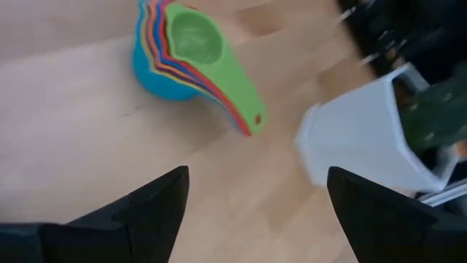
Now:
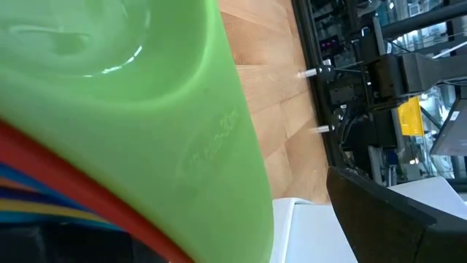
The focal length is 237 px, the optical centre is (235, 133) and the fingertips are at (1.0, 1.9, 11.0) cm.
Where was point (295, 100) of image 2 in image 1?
[329, 43]
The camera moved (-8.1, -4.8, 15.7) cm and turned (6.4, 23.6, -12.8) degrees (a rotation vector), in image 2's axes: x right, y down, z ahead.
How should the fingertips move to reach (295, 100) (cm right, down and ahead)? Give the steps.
In image 1: (329, 43)
Lens distortion: small
Corrected for the turn = (329, 43) rotated by (-6.4, -23.6, 12.8) degrees = (239, 88)
Disparity in x = 239 - 295 = -56 px
Pixels from centre = 239 - 235 = 4 px
Depth = (focal length * move right - pixels from centre * move ahead) / disparity = (237 * (-8.1) - 4 * 15.7) / (-56) = (-1919.7 - 62.8) / (-56) = -1982.5 / (-56) = 35.4 cm
Right of the camera = (x - centre x) * depth / focal length = (295 - 235) * 35.4 / 237 = 9.0 cm
Down from the camera = (y - centre y) * depth / focal length = (100 - 133) * 35.4 / 237 = -4.9 cm
From the fingertips = (right, down, depth) - fingertips = (9.0, -4.9, 35.4) - (1.0, 1.9, 11.0) = (8.0, -6.8, 24.4) cm
Between the fingers? no
